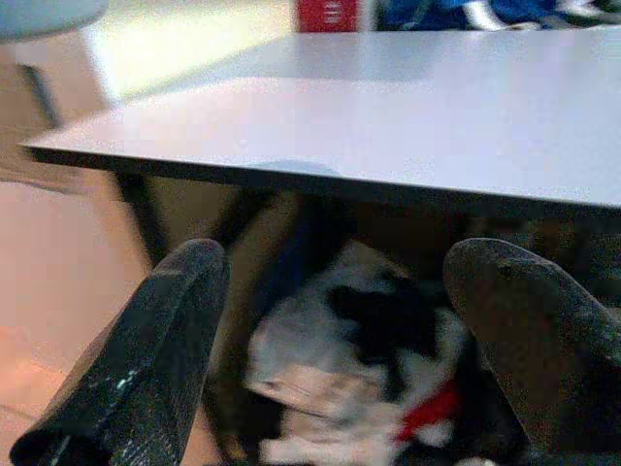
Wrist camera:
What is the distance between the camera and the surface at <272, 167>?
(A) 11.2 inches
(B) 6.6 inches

(A) 11.2 inches

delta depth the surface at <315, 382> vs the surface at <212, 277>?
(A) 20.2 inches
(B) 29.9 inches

(A) 20.2 inches

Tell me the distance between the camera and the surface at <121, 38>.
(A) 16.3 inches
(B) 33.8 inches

(A) 16.3 inches

